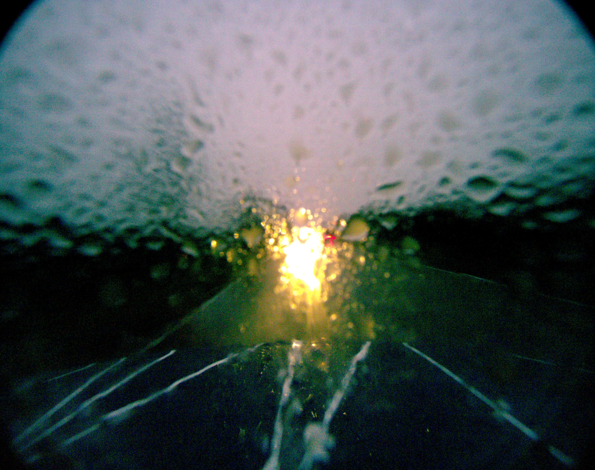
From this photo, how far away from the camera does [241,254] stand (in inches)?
698

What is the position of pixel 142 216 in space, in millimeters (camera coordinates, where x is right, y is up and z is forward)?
(-6756, 917, 9027)

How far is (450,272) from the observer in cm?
840

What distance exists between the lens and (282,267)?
10.7 metres

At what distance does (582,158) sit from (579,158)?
13cm

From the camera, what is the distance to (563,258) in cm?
755

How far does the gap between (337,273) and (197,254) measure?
9195 millimetres

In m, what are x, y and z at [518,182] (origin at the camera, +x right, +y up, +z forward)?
(12.55, 3.14, 11.92)

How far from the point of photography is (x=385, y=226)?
25950 mm

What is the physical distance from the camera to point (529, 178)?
1038cm

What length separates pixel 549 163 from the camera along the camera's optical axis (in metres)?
9.59

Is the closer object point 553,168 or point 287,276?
point 287,276

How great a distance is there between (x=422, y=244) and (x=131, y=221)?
18557 millimetres

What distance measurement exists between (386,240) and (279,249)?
1243 centimetres

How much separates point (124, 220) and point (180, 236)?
2.14 meters

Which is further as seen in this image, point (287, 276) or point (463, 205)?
point (463, 205)

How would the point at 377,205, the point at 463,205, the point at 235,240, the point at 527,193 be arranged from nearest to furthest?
the point at 527,193
the point at 463,205
the point at 235,240
the point at 377,205

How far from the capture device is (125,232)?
779 centimetres

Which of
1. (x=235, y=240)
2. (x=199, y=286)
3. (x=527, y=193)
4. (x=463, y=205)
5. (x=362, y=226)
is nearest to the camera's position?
(x=199, y=286)

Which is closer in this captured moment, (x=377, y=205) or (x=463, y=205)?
(x=463, y=205)

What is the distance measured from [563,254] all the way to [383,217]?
816 inches

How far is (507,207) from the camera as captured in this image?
10.8m

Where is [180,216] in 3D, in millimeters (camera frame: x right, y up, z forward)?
(-5679, 986, 10036)
